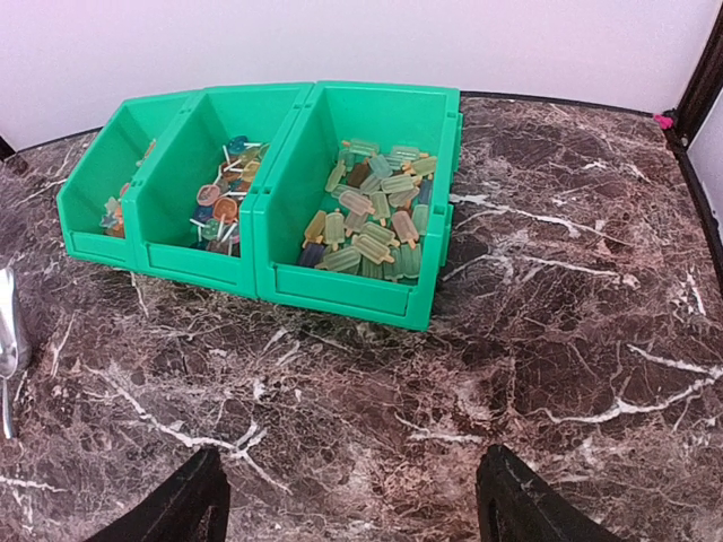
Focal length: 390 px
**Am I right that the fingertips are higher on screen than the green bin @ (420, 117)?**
no

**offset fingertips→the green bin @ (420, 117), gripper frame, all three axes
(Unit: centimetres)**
right: 5.6 cm / up: 7.3 cm / forward: 26.4 cm

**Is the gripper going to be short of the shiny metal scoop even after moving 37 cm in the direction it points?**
no

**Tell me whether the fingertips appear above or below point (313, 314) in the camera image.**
below

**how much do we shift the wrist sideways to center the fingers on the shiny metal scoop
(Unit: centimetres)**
left: 34.0 cm

